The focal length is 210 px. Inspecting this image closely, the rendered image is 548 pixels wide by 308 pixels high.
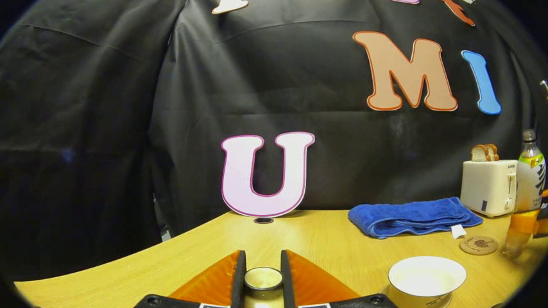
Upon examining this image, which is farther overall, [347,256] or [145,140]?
[145,140]

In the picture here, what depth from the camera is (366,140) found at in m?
0.581

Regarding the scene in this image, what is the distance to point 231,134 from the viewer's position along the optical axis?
73.4 cm

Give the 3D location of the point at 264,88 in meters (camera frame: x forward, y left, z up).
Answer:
(0.709, 0.035, 0.271)

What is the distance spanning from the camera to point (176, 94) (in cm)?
80.2

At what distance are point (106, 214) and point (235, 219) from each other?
20.45 inches

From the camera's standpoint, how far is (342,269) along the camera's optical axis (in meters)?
0.248

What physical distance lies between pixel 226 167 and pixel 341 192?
1.313 ft

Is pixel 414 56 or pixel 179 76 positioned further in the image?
pixel 179 76

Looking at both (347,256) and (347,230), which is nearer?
(347,256)

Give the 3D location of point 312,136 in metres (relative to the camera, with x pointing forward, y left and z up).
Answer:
(0.639, -0.123, 0.061)

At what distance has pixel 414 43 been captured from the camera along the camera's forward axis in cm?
50.1

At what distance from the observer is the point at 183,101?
806 mm

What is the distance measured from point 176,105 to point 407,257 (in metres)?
0.949

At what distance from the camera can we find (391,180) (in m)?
0.561

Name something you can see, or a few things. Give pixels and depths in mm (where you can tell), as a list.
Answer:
- folded blue towel (413, 216): 364 mm
- round brown coaster (478, 244)
- bottle (529, 183)
- uncovered white teacup (426, 278)

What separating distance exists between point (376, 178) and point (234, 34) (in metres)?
0.854

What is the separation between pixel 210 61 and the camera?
78.6 centimetres
